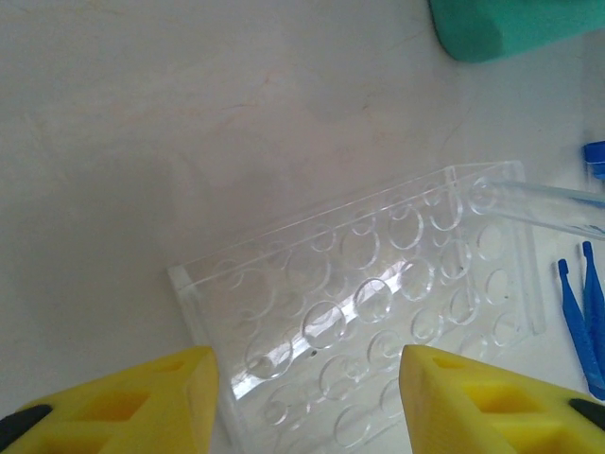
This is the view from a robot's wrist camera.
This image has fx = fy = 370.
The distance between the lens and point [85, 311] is 115 millimeters.
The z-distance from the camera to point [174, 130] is 122 millimeters.
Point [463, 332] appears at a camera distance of 187 millimeters.
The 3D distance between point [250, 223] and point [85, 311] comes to 59 millimeters.
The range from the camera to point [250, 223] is 135 millimeters.
